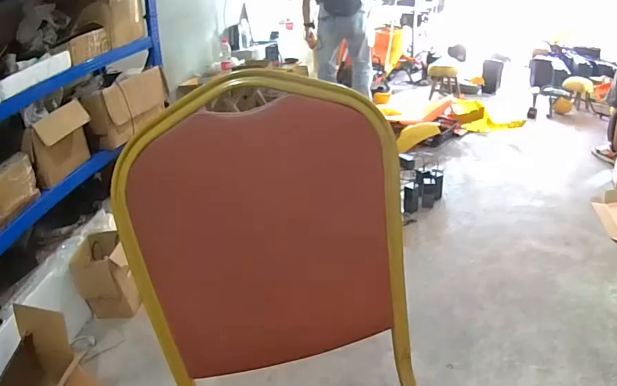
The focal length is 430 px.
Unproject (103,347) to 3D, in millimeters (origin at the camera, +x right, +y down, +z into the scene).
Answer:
(-779, 505, 1373)

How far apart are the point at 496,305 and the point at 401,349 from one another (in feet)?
2.727

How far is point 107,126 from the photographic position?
58.95 inches

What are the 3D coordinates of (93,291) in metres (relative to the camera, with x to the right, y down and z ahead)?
(-0.842, 0.321, 1.474)

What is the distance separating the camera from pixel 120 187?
0.528 meters

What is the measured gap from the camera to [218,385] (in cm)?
120.9

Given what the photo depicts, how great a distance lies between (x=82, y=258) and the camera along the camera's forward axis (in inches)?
58.06

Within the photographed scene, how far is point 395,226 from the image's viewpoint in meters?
0.613

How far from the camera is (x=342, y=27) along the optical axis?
9.004 ft

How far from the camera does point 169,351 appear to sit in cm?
59.3

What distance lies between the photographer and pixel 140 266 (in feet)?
1.796

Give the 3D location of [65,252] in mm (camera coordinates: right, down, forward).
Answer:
(-961, 171, 1474)

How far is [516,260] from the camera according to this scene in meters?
1.527
